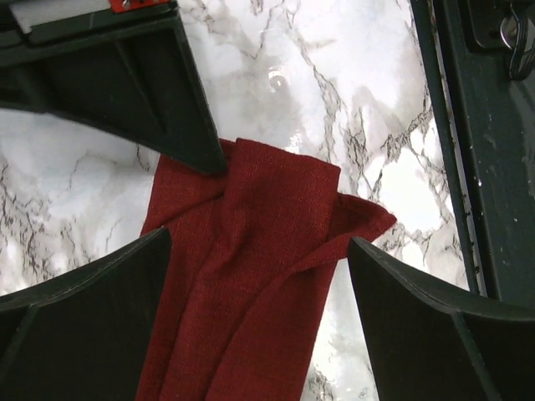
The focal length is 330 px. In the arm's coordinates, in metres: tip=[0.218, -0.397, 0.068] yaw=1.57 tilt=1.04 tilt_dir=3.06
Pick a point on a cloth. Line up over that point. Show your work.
Cloth: at (262, 231)
Spot straight below the gripper: (251, 247)
Offset right in the image ≈ 0.006 m
Offset up in the image ≈ 0.009 m
Image right, in the arm's axes = (cos(yaw), sin(yaw)) = (cos(1.57), sin(1.57)) = (0.001, 1.000)
Image up, in the arm's axes = (-sin(yaw), cos(yaw)) = (-1.000, 0.001)
Move = offset right × image right + offset up × image up = 0.006 × (0.001, 1.000) + 0.009 × (-1.000, 0.001) = (-0.009, 0.006) m
Goal = tip + move = (0.218, -0.397) + (-0.009, 0.006) = (0.209, -0.391) m
Distance to move = √((-0.009)² + 0.006²) = 0.011 m
Lined up before the move (within 0.02 m)? 0.011 < 0.02, so yes
